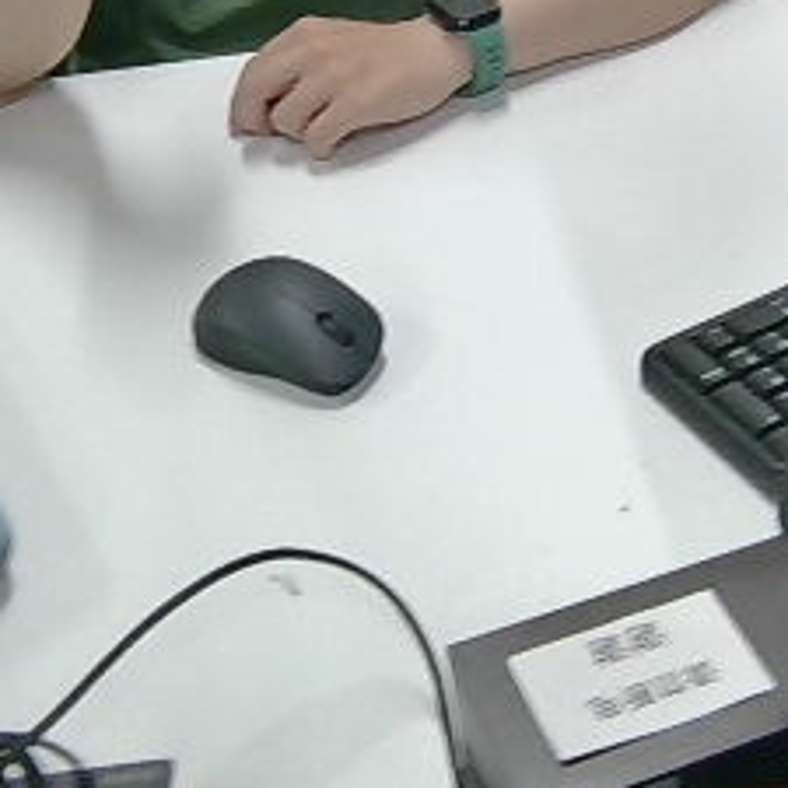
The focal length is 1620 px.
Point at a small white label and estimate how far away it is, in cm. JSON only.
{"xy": [635, 674], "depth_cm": 55.9}
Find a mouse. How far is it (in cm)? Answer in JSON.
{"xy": [288, 323], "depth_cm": 79.8}
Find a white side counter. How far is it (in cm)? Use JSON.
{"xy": [379, 453], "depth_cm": 76.0}
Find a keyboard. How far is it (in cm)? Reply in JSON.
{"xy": [744, 379], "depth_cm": 74.8}
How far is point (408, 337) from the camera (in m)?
0.83
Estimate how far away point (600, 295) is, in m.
0.84
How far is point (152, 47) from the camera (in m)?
1.16
